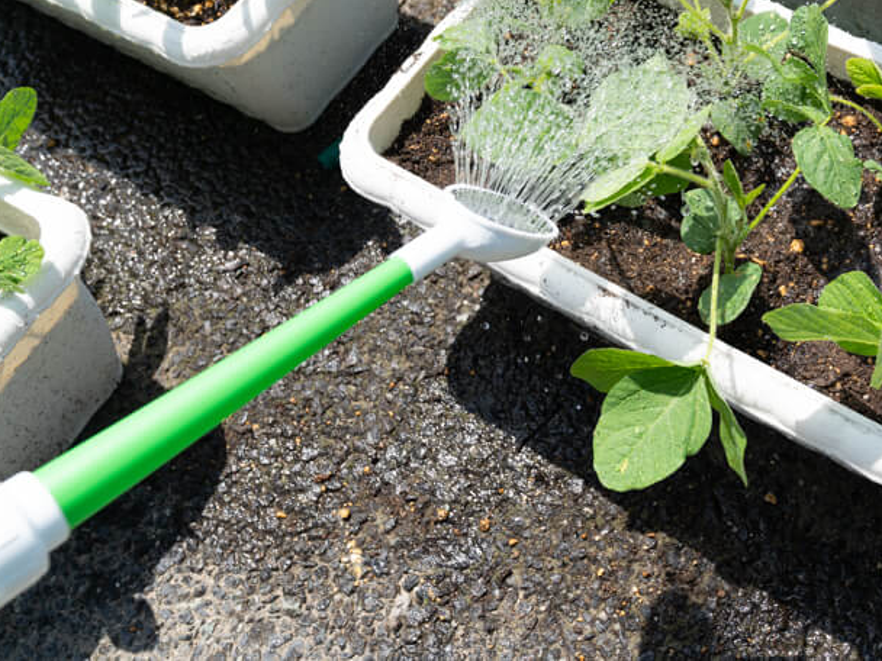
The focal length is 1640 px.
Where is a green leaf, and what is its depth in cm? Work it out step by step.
Location: (650, 426)
Edge pixels: (602, 484), (698, 370)
Size in the image = sqrt((698 - 602)**2 + (484 - 370)**2) = 149 px
Real size ~ 8.0 cm
Distance = focal length * real size / size in the image = 1640 * 8.0 / 149 = 88.1 cm
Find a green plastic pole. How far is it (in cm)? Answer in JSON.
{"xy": [208, 400], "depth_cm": 73.9}
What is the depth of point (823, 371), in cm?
98.2
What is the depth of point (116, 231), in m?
1.19
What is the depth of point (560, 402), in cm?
110.4
